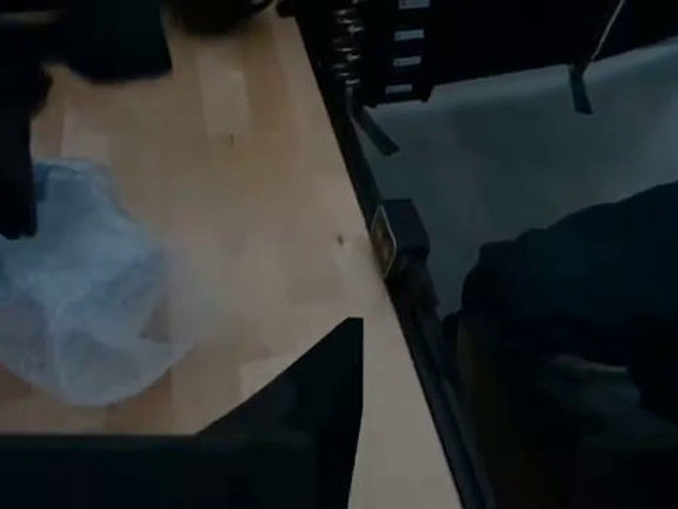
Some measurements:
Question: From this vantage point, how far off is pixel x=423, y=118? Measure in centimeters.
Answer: The camera is 155.9 cm from pixel x=423, y=118.

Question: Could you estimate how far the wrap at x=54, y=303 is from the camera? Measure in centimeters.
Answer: It's roughly 24.1 cm from the lens.

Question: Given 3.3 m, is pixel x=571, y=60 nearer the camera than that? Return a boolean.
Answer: true

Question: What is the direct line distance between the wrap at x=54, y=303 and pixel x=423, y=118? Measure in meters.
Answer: It's about 1.473 m.

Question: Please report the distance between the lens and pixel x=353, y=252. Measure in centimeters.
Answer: About 37.4 cm.

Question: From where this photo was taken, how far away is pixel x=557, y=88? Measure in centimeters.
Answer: 167.6 cm.

